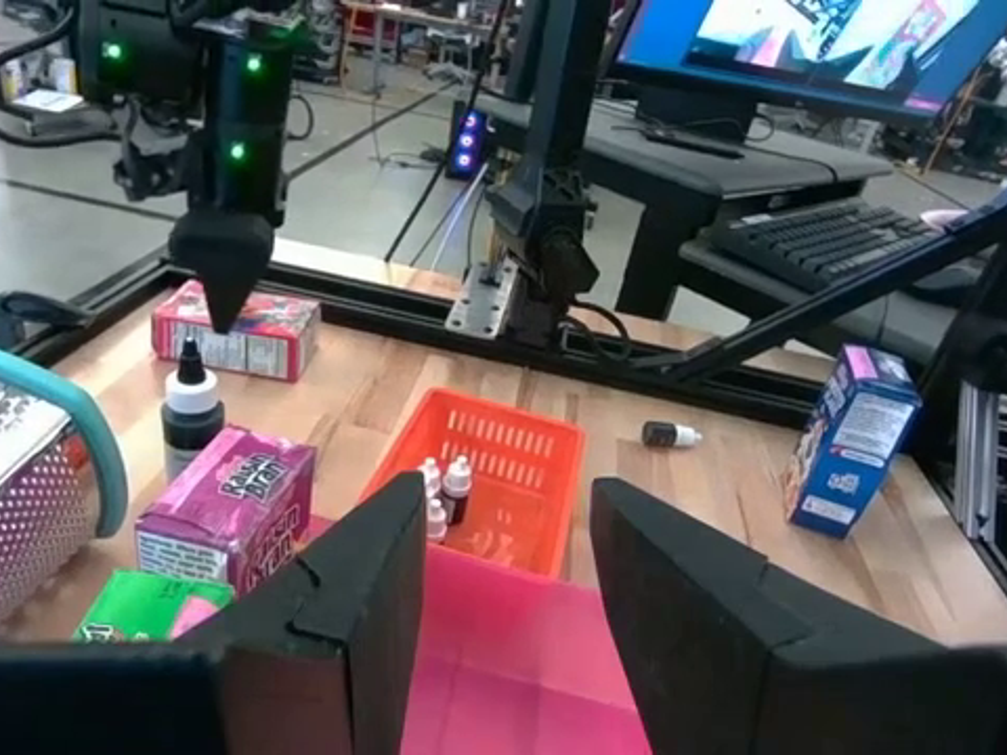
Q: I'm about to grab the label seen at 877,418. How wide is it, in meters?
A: Somewhere near 0.035 meters.
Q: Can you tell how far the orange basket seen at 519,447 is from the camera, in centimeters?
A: The orange basket seen at 519,447 sits about 47.7 centimeters away.
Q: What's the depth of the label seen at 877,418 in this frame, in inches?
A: 17.6 inches, roughly.
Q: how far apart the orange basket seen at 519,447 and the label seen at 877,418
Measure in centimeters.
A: Best guess: 23.8 centimeters.
